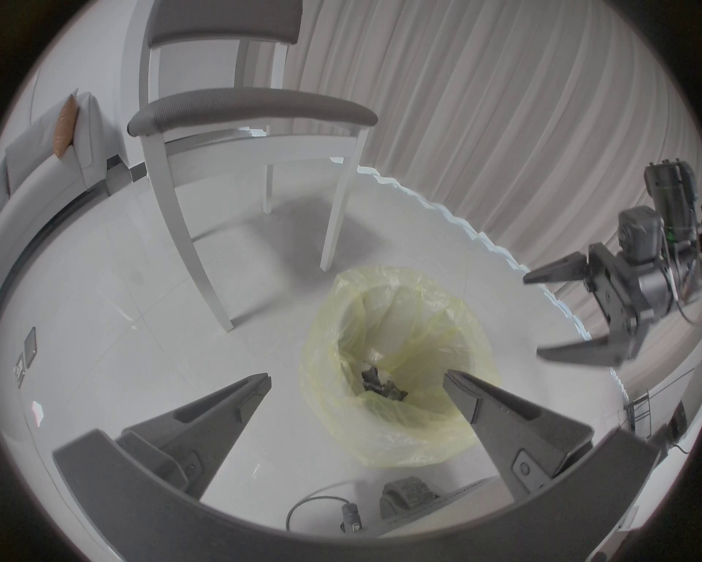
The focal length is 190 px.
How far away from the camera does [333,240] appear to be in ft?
1.674

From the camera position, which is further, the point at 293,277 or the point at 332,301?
the point at 293,277

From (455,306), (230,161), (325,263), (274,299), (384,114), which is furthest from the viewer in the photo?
(384,114)

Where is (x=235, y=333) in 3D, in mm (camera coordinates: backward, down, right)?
(-407, 125, -284)

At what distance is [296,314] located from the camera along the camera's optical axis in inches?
19.12

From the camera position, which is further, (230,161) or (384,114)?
(384,114)

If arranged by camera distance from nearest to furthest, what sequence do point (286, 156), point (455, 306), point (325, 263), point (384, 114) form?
point (286, 156), point (455, 306), point (325, 263), point (384, 114)

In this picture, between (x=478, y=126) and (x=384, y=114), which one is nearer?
(x=478, y=126)

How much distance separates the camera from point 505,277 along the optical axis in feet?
3.108

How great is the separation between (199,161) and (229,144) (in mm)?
40

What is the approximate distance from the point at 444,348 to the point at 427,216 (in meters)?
1.002

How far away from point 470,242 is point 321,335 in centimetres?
120.3

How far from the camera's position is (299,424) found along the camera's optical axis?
33.0cm

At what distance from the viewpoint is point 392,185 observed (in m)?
1.273

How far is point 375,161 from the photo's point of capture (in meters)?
1.253

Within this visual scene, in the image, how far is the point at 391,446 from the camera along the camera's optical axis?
15.7cm

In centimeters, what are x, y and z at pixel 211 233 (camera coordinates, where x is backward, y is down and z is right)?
(-57.0, -17.7, -50.2)

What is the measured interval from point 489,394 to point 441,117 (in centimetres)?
139.1

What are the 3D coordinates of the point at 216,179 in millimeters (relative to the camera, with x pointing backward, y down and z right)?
(-799, -554, -723)

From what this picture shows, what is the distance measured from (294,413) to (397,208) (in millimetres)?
1064

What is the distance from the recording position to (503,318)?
28.17 inches

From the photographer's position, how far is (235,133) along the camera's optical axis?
1385 mm

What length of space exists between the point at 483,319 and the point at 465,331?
1.759ft
